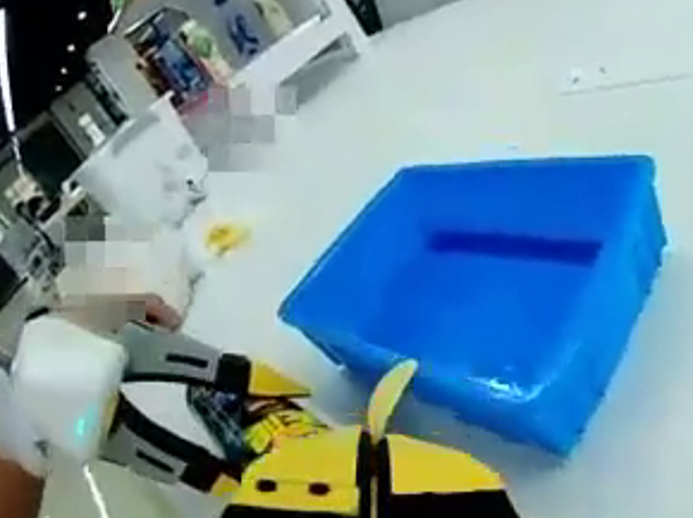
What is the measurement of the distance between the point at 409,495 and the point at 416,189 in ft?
1.153

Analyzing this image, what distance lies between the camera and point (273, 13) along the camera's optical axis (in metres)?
1.206

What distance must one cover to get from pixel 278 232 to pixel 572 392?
522 mm

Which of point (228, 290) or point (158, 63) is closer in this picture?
point (228, 290)

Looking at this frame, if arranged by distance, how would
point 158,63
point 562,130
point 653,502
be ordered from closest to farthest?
point 653,502 < point 562,130 < point 158,63

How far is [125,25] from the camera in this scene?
1395mm

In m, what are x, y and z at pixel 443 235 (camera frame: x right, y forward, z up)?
(0.084, 0.434, 0.020)

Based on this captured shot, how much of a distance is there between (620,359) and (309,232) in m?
0.436

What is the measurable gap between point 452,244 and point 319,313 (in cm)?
13.1

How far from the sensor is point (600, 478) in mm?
214

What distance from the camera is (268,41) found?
132.5cm

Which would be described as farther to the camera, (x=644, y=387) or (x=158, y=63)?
(x=158, y=63)

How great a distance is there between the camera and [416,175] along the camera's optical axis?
407mm

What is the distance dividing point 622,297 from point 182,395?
44.4cm

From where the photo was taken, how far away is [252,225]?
77.4 cm

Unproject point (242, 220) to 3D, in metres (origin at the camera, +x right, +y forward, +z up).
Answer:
(-0.173, 0.826, 0.061)

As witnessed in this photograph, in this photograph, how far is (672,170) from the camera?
324mm

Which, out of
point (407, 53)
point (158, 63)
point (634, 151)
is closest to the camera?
point (634, 151)

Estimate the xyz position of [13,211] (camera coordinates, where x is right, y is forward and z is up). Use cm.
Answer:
(-443.3, 560.5, 46.3)

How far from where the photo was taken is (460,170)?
1.203 feet

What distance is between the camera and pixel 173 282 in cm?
68.8

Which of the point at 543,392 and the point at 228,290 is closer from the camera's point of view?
the point at 543,392

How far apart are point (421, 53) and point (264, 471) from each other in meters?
1.014
